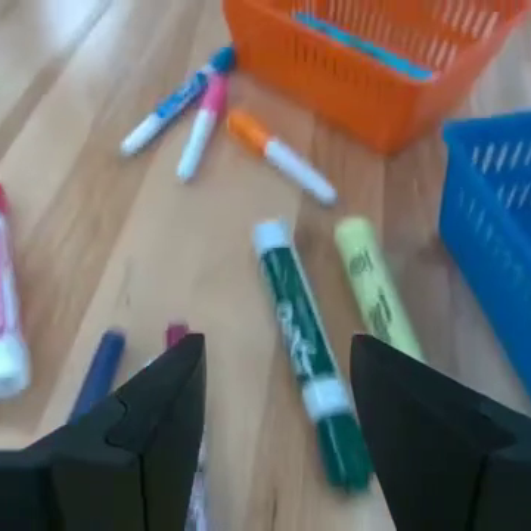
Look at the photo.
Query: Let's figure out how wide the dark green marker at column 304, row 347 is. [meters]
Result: My estimate is 0.016 m.
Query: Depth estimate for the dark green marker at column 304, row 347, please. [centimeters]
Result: Looks like 19.3 cm.
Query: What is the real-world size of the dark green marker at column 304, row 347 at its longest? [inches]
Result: Roughly 4.7 in at its longest.
